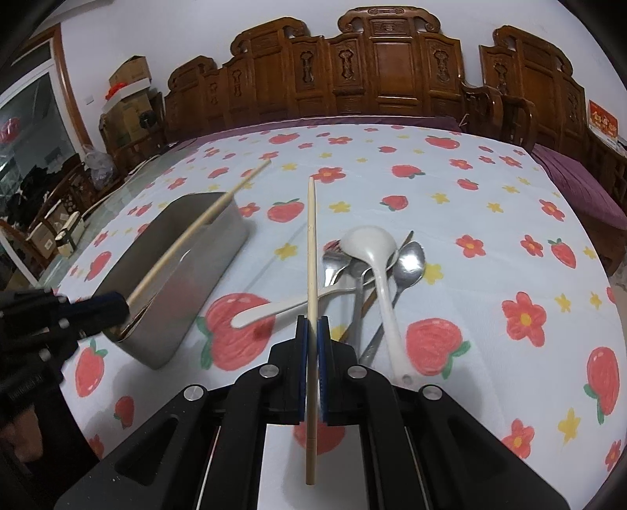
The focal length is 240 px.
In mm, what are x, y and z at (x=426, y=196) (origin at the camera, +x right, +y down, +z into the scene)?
(152, -91, 287)

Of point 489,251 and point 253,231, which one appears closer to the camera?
point 489,251

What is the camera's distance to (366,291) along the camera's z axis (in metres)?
0.20

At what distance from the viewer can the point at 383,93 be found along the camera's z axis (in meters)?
0.94

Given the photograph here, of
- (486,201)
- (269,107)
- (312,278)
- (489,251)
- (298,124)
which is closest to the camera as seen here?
(312,278)

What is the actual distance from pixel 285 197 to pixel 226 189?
0.14 m

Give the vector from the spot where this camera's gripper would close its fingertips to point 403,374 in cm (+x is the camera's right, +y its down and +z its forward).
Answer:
(6.3, 4.2, 2.1)

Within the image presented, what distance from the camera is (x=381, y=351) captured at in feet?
0.55

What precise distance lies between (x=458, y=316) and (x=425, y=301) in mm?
32

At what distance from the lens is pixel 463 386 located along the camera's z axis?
0.13 meters

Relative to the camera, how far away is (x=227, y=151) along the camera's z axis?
0.58 m

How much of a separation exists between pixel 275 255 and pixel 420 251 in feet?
0.48

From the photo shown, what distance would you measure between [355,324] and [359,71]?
126.5 centimetres

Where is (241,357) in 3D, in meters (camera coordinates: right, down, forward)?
(-0.058, 0.076, 0.182)

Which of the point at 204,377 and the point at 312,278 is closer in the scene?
the point at 312,278

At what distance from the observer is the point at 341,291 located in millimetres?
205

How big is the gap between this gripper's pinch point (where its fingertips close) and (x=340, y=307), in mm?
74

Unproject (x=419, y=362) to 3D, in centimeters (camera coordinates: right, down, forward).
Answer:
(7.8, 7.1, 15.4)

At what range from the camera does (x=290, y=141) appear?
522 millimetres

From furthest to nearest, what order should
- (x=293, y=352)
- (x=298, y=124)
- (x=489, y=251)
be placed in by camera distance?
(x=298, y=124), (x=489, y=251), (x=293, y=352)

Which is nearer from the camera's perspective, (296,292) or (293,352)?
(293,352)

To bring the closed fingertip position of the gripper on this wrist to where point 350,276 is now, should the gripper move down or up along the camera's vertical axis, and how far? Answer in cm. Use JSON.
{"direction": "up", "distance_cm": 2.6}

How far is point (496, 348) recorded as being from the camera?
0.465 ft

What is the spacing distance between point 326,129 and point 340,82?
739 mm

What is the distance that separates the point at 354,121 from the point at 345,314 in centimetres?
101.7

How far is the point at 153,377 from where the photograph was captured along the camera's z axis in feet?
0.57

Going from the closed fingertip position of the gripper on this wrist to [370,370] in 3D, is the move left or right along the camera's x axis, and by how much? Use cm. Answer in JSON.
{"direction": "right", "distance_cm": 2.0}
